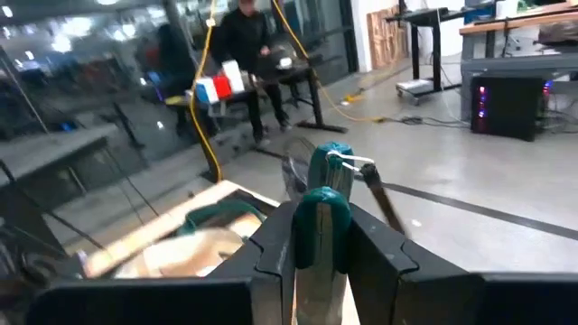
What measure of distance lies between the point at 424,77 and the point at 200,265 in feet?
12.949

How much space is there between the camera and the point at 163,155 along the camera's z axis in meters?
3.570

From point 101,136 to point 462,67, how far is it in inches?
109.33

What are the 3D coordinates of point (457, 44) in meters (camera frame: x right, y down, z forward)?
(2.023, -1.463, 3.612)

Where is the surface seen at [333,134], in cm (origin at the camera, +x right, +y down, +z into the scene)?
(41.8, -29.3, 313.9)

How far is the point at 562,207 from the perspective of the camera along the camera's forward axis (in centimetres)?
161.2

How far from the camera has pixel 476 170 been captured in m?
2.073

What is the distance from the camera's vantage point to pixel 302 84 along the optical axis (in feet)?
13.830

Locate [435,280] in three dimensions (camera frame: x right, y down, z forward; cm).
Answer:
(2.3, 1.9, 4.7)

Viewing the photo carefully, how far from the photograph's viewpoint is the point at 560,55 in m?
2.082

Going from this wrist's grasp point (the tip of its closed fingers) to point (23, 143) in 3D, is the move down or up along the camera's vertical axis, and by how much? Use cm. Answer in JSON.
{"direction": "up", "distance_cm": 8.1}

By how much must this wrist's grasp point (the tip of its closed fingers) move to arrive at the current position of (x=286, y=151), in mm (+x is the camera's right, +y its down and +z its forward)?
(-54, -80, 1522)

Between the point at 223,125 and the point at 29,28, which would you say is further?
the point at 223,125

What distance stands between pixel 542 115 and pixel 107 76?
3984mm

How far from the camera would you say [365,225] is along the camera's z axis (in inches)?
3.28

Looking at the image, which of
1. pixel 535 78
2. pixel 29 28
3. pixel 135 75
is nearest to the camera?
pixel 535 78

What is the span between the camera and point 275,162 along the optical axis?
2815mm

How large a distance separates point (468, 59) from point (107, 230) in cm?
337.9

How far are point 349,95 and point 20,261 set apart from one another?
13.584 feet

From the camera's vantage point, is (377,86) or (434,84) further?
(377,86)

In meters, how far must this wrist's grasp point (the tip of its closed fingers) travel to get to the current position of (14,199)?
0.972

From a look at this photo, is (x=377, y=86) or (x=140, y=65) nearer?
(x=140, y=65)

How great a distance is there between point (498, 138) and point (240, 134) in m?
2.641

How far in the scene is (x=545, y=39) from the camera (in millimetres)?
2521

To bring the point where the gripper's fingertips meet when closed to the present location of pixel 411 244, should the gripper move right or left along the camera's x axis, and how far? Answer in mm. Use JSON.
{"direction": "right", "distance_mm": 18}

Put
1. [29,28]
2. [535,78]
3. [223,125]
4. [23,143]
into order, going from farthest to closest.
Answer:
[223,125], [29,28], [535,78], [23,143]

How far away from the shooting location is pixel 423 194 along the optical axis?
6.456 feet
